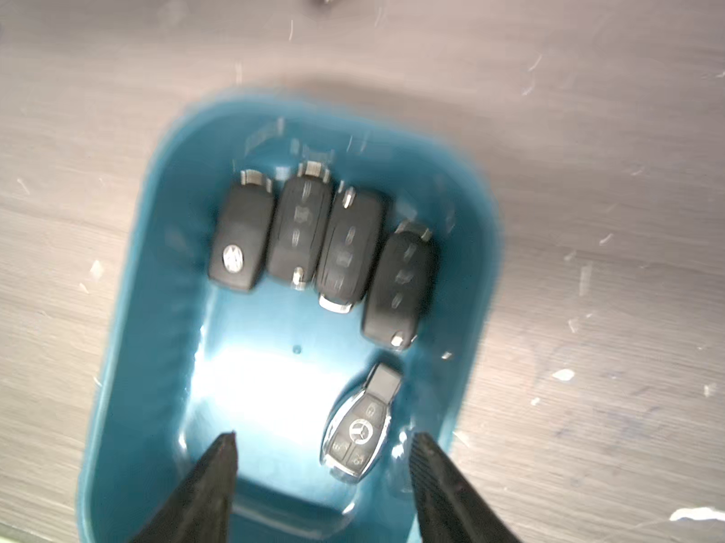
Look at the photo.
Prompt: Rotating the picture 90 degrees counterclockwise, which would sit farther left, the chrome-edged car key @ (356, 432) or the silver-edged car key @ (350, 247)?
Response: the silver-edged car key

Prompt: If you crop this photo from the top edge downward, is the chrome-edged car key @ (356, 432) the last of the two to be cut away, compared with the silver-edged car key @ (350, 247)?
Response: yes

